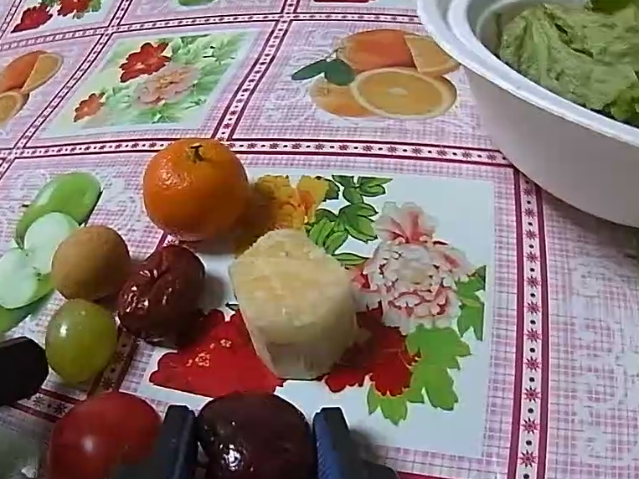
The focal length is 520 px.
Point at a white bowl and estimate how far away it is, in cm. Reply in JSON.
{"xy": [630, 176], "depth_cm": 10.9}
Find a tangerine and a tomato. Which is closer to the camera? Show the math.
Tangerine: pixel (197, 187), depth ≈ 16.3 cm
Tomato: pixel (109, 430), depth ≈ 11.7 cm
Comparison: 11.7 < 16.3
Closer: tomato
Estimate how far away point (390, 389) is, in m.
0.135
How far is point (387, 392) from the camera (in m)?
0.135
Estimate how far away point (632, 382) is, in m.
0.115
